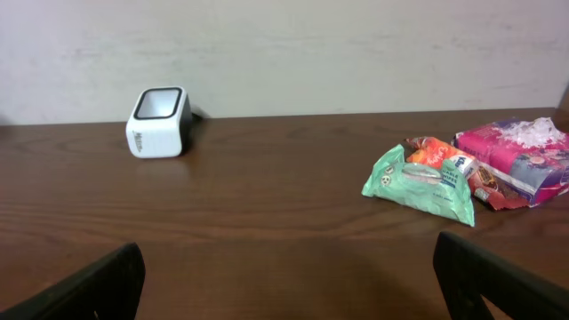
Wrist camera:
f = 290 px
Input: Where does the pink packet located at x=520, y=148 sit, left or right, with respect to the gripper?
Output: Right for the pink packet located at x=520, y=148.
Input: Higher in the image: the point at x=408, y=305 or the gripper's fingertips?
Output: In the image, the gripper's fingertips appear higher than the point at x=408, y=305.
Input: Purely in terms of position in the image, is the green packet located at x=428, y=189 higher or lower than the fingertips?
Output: The green packet located at x=428, y=189 is higher in the image.
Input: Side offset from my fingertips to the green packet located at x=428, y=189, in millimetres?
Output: Best guess: 168 millimetres to the right.
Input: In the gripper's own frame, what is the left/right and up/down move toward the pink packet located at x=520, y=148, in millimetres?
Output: Go 294 millimetres to the right and 64 millimetres down.
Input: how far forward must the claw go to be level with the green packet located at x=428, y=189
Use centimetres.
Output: The green packet located at x=428, y=189: 21.7 centimetres.
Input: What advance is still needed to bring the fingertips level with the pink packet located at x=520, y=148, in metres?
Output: Something like 0.258 metres.
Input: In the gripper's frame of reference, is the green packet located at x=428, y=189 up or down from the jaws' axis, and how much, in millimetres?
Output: Move 99 millimetres down.
